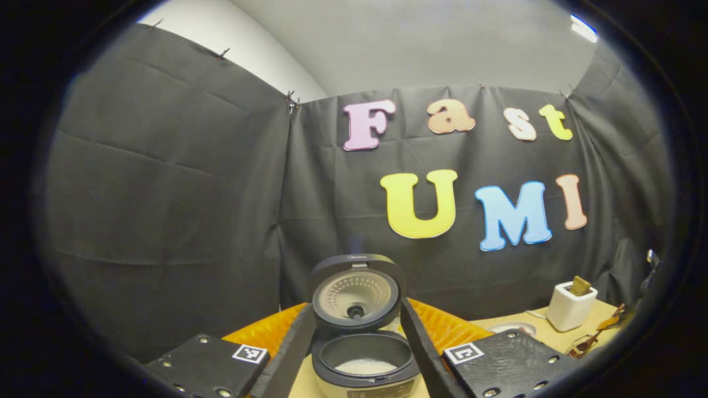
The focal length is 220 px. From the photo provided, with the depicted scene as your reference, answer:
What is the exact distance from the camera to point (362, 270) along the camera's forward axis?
45.8 cm

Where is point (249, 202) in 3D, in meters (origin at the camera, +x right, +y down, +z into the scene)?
(-0.505, 0.019, 0.935)

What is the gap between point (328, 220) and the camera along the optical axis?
3.350 feet

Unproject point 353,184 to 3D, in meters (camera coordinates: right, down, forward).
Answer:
(-0.002, -0.082, 1.041)

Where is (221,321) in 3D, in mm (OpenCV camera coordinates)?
(-547, 573, 596)

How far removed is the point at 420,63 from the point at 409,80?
1.290 ft

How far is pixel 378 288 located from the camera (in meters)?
0.495

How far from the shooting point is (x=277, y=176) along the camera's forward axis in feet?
3.732

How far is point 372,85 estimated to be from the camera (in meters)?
2.803

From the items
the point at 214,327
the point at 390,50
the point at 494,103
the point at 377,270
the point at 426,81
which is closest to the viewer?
the point at 377,270

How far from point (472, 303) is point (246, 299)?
101.0 cm

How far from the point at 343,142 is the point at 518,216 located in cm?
100.5

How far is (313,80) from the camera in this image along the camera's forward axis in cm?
272.1

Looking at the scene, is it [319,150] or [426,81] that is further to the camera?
[426,81]

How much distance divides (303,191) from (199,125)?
660 millimetres

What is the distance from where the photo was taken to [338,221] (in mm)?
1005

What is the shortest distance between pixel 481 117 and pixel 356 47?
7.168 feet

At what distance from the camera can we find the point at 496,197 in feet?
2.613

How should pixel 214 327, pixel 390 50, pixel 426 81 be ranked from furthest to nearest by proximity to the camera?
pixel 426 81 → pixel 390 50 → pixel 214 327

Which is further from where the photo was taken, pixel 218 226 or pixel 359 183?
pixel 359 183

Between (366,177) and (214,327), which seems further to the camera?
(366,177)

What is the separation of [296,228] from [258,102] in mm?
890

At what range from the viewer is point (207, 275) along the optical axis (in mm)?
627
